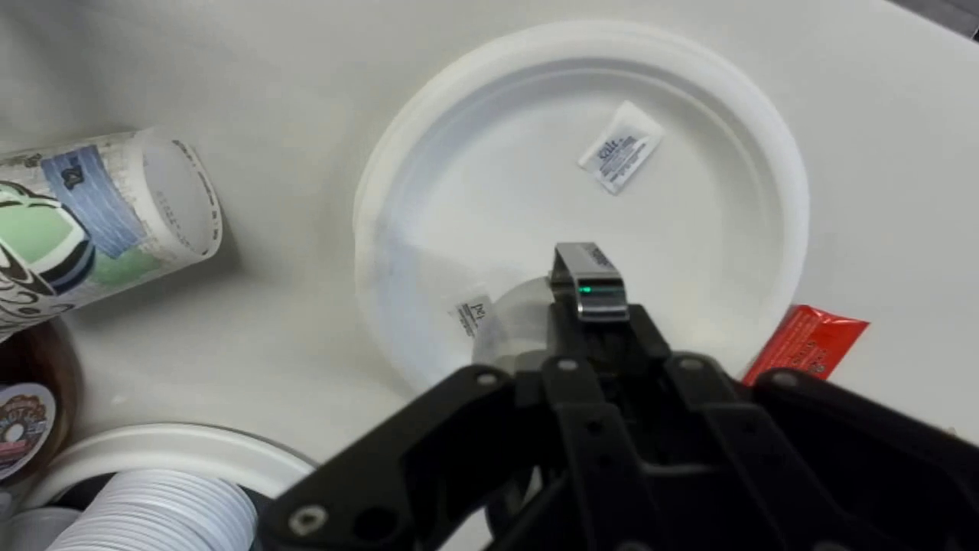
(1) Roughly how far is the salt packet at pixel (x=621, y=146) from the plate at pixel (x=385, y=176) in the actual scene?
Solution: 11.3 centimetres
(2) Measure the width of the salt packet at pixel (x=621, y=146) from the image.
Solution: 2.6 centimetres
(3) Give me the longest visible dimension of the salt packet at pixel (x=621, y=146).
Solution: 3.8 centimetres
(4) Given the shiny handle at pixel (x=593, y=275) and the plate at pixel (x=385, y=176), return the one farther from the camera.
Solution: the plate
